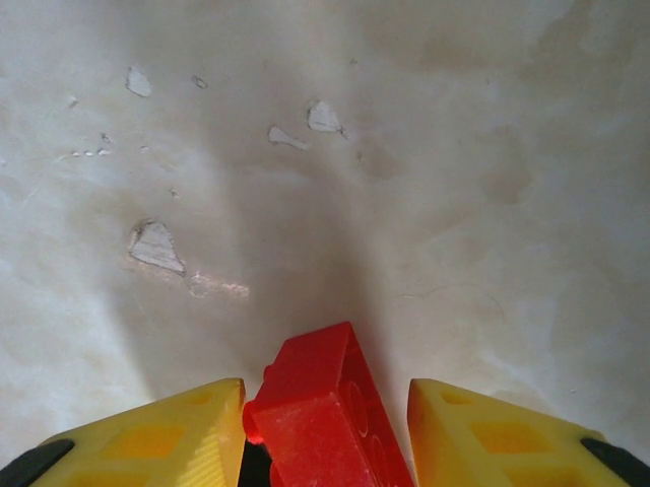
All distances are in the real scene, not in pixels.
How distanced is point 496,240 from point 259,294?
0.203 feet

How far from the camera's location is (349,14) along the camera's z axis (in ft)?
0.292

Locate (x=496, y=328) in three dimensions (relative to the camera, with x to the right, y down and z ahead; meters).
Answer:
(0.043, 0.020, 0.101)

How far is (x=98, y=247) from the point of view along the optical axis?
0.112 meters

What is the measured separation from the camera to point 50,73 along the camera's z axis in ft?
0.334

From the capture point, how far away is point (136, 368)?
0.393 ft

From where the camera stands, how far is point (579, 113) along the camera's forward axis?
8.7 cm

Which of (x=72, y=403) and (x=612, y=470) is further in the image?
(x=72, y=403)

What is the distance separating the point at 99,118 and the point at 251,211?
1.84 inches

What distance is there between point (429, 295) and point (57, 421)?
4.93 inches

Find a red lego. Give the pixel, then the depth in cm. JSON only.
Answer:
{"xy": [323, 411], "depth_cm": 7.6}

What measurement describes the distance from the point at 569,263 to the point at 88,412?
146 mm

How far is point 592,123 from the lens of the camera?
0.087m

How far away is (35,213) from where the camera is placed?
4.42 inches

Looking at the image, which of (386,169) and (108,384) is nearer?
(386,169)

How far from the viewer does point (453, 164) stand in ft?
0.306

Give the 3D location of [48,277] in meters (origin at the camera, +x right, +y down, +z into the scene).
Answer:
(-0.082, 0.009, 0.117)

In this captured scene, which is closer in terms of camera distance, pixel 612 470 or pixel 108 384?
pixel 612 470
